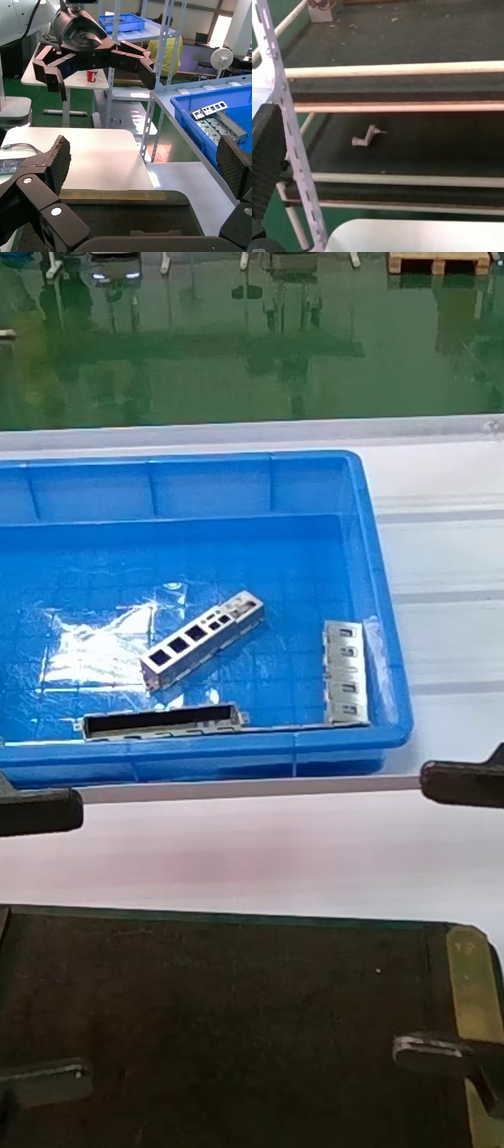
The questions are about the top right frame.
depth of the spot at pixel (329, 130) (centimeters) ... 161.4
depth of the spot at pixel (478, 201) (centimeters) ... 130.4
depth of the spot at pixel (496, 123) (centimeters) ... 150.4
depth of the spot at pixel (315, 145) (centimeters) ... 156.0
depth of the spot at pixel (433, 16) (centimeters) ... 145.7
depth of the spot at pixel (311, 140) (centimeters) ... 159.1
